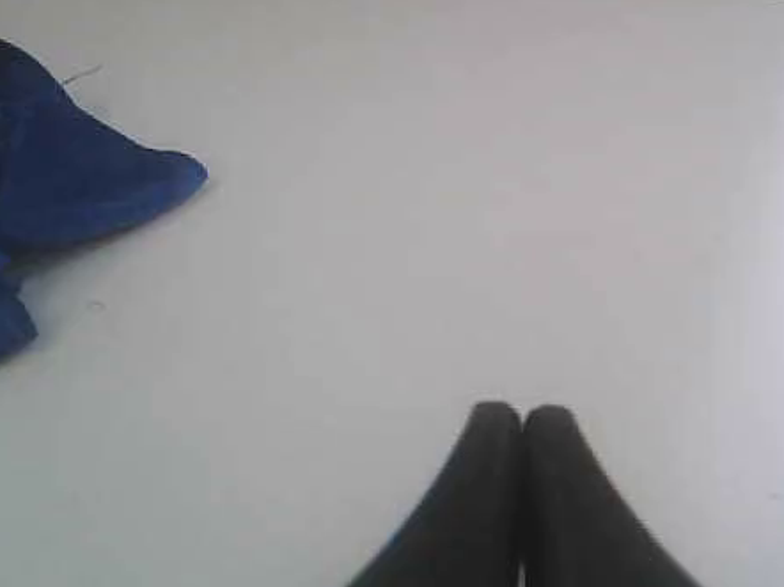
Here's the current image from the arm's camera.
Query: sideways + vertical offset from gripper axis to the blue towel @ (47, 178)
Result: left: 20.9 cm; down: 4.2 cm
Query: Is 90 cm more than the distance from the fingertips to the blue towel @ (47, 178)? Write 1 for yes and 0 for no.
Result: 1
